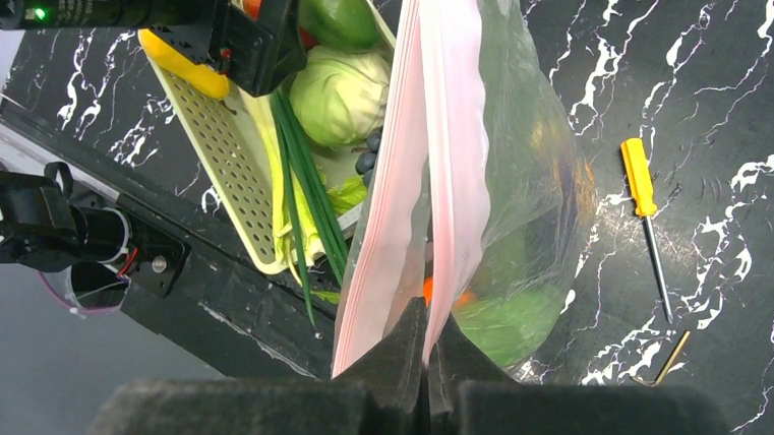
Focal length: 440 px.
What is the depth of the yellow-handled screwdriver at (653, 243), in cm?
38.1
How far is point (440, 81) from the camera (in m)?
0.091
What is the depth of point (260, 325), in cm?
48.2
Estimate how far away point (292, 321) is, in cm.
47.3
